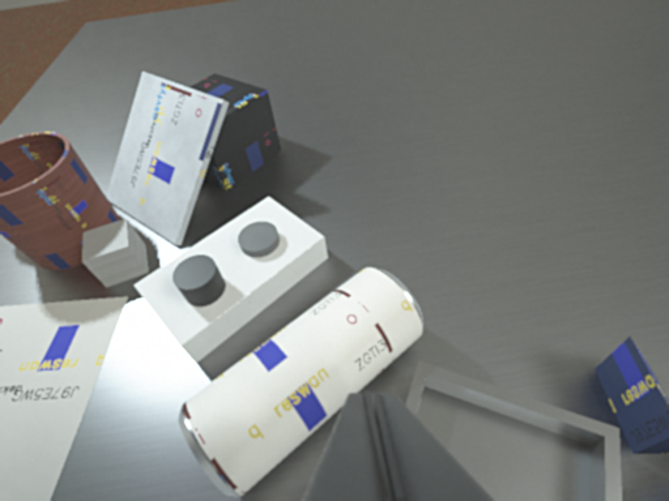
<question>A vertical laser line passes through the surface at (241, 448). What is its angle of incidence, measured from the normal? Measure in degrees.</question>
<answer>41 degrees</answer>
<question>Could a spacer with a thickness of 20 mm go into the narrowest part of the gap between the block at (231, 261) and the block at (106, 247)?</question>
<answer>Yes</answer>
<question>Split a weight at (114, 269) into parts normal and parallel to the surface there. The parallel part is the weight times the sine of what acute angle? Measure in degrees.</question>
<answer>90 degrees</answer>
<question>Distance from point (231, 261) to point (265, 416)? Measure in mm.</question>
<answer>125 mm</answer>
